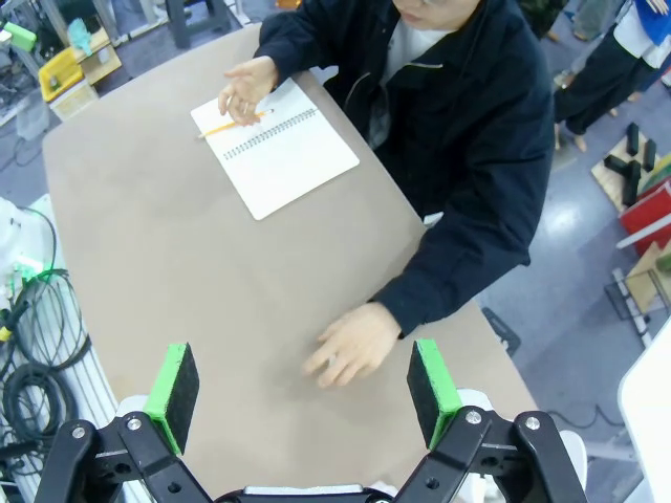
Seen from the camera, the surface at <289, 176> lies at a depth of 0.645 m.
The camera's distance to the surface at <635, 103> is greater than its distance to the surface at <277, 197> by 1.396 m.
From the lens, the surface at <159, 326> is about 0.563 m away.
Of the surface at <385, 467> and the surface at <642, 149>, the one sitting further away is the surface at <642, 149>.
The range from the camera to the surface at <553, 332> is 1.499 m.
